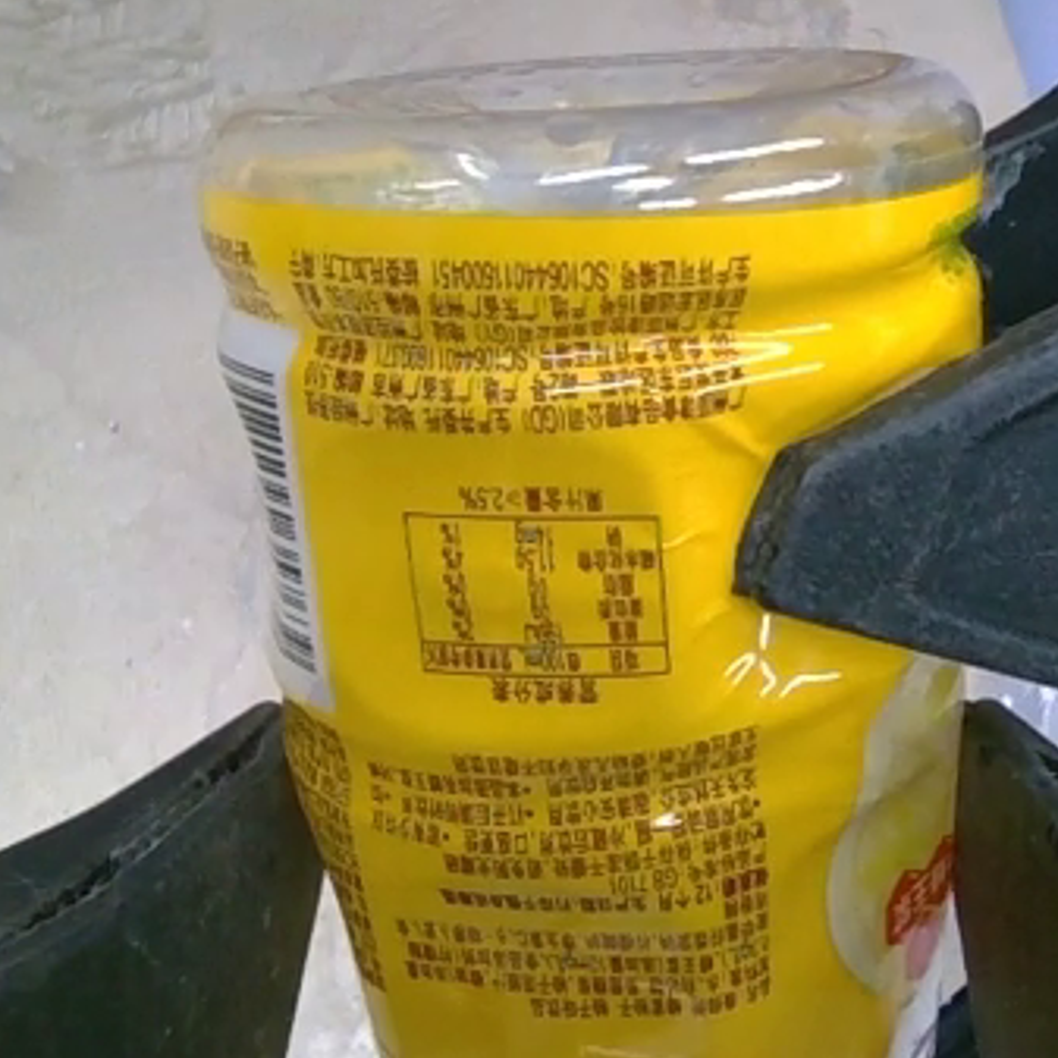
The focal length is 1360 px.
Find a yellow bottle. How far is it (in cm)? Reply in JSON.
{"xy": [591, 271], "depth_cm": 9.4}
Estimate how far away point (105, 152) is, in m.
0.372
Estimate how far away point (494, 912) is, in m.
0.113
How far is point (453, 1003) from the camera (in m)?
0.118
